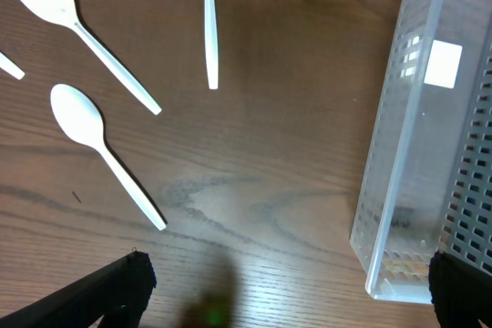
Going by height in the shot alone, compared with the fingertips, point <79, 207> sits higher.
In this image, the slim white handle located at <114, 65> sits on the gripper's left.
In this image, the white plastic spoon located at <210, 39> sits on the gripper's left.
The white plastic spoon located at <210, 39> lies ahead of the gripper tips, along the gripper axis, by 23.8 centimeters.
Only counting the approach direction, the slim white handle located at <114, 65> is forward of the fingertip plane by 21.9 centimeters.
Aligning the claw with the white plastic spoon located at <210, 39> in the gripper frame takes 7.4 centimeters to the left and 5.5 centimeters up.
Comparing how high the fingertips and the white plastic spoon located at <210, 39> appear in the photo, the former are lower.
